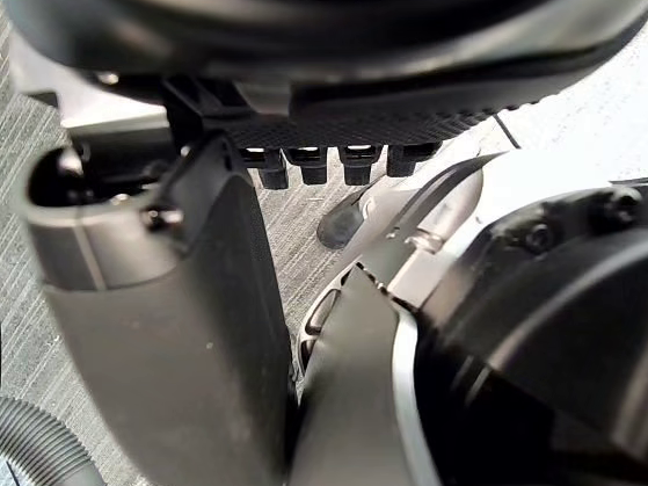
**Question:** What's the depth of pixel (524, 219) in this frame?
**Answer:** It's roughly 8.5 cm from the lens.

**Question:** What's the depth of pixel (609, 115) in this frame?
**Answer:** It's roughly 54.9 cm from the lens.

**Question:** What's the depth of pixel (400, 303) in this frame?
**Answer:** It's roughly 8.4 cm from the lens.

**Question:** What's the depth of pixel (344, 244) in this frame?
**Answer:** It's roughly 62.6 cm from the lens.

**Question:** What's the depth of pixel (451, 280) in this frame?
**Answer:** It's roughly 8.3 cm from the lens.

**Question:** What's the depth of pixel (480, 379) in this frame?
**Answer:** It's roughly 6.7 cm from the lens.

